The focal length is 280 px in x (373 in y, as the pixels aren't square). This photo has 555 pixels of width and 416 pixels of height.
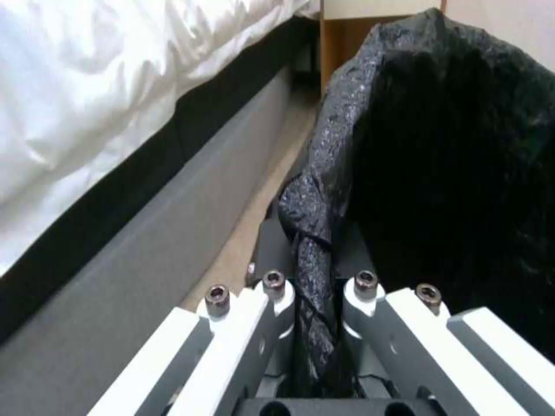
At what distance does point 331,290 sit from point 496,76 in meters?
0.13

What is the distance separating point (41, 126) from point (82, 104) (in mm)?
51

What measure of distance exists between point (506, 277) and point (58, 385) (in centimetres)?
54.7

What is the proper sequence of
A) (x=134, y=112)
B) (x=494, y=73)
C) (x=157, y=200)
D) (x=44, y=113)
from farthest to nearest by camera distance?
(x=157, y=200)
(x=134, y=112)
(x=44, y=113)
(x=494, y=73)

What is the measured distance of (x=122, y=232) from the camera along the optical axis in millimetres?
464

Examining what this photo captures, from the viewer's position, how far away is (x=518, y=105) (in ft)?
0.49

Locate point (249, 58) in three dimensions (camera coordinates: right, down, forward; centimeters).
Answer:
(-7.7, -30.0, 74.4)

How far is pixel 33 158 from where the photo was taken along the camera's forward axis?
11.55 inches

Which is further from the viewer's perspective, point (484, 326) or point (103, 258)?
point (103, 258)

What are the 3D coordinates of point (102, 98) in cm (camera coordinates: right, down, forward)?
(-22.4, -10.7, 35.7)

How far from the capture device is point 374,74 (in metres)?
0.13

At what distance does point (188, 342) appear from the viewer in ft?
0.26

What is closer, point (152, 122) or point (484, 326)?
point (484, 326)

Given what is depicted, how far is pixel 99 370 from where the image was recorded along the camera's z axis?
18.16 inches

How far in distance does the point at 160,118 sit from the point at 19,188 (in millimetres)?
213

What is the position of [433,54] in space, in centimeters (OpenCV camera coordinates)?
(7.3, -5.6, 13.3)

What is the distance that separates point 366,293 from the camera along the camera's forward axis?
92 mm

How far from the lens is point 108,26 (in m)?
0.35

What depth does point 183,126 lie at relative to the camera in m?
0.56

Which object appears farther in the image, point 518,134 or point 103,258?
point 103,258

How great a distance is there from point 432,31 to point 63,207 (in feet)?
1.29

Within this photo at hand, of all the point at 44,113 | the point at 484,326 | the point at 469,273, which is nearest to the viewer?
the point at 484,326

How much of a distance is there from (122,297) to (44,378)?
0.12 m
